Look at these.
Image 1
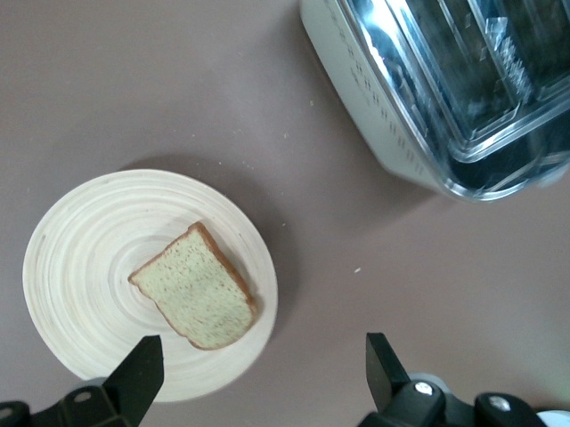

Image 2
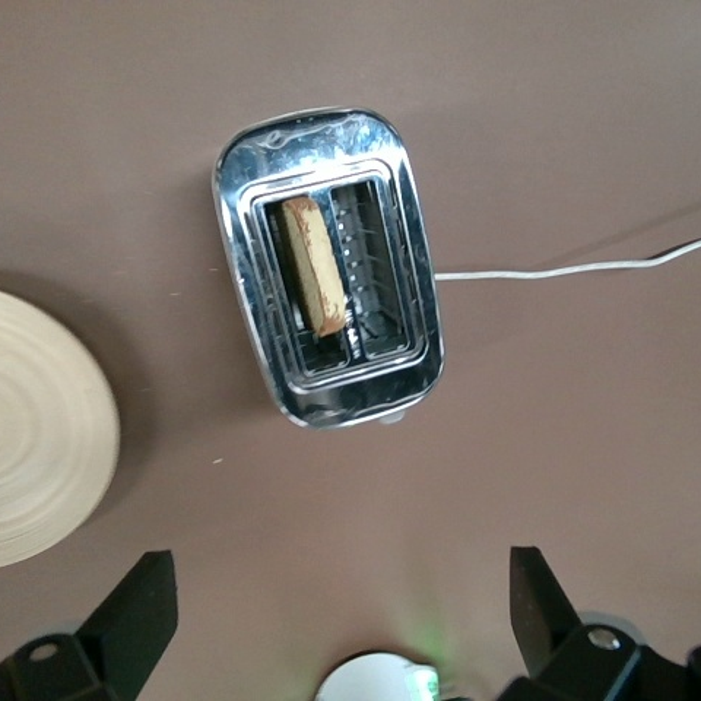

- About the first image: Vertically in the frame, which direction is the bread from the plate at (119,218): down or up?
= down
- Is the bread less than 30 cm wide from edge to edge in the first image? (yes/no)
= yes
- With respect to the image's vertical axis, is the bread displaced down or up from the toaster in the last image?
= up
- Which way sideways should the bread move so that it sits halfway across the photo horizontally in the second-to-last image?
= right
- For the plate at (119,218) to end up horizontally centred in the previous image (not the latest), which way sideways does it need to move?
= right
